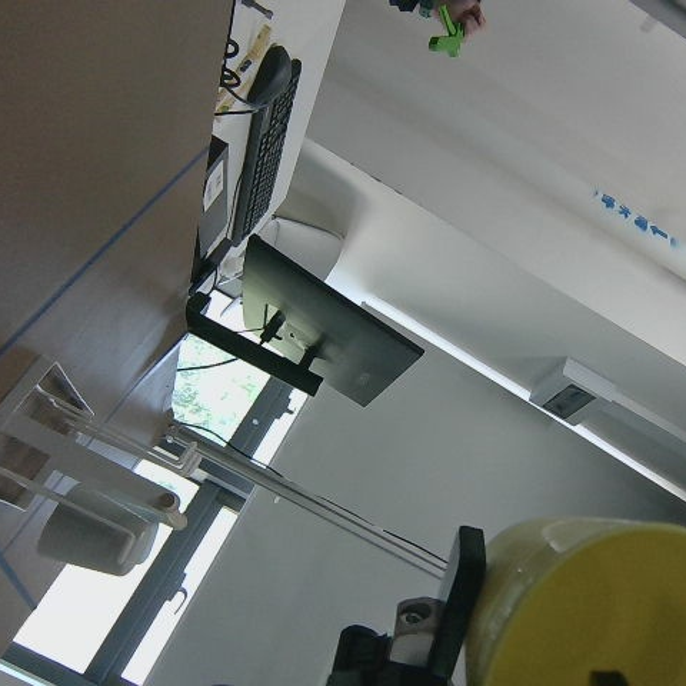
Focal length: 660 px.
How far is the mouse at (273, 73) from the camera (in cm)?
102.2
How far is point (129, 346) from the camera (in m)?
0.84
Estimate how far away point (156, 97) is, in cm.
55.4
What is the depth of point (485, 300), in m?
2.63
